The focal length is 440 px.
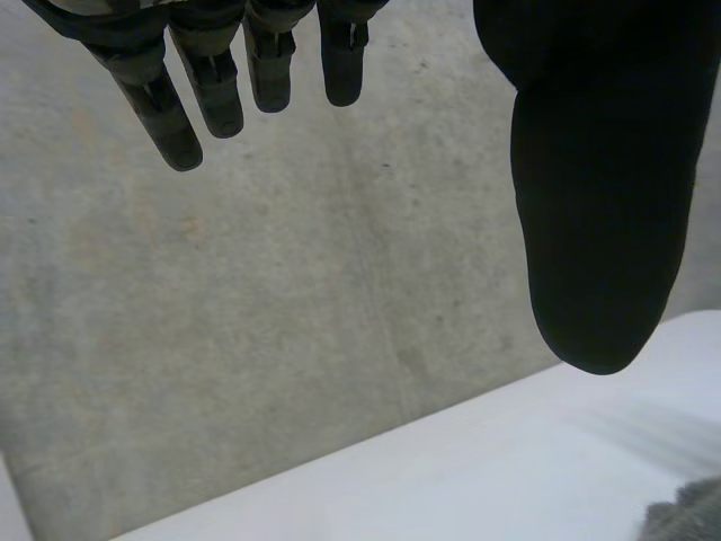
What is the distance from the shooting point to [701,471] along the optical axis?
475 millimetres

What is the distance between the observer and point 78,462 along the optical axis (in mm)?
630

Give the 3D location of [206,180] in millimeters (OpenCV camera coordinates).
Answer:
(-233, -141, 664)

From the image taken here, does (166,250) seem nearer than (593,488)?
No

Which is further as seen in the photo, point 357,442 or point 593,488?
point 357,442

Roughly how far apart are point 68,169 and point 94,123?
0.075 meters

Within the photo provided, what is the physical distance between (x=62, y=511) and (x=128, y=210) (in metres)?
0.441

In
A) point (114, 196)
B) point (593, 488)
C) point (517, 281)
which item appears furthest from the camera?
point (517, 281)

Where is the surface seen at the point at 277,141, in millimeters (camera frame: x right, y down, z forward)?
(-131, -207, 689)

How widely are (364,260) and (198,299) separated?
10.39 inches

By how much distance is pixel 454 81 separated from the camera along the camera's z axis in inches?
29.79

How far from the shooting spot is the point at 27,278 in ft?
2.000

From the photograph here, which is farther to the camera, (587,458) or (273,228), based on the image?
(273,228)

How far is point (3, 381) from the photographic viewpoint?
23.86 inches

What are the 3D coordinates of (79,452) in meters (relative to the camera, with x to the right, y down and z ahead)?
(-0.406, 0.257, 0.631)

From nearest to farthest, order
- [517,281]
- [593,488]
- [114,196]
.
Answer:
[593,488] < [114,196] < [517,281]

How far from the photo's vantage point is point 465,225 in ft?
2.520

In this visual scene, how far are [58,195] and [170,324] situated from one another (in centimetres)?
23.7

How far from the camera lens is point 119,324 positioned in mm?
640

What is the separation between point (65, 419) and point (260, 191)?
1.421 feet

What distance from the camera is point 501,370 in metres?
0.791

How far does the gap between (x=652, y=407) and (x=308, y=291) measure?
1.716ft

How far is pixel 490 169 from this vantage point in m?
0.777
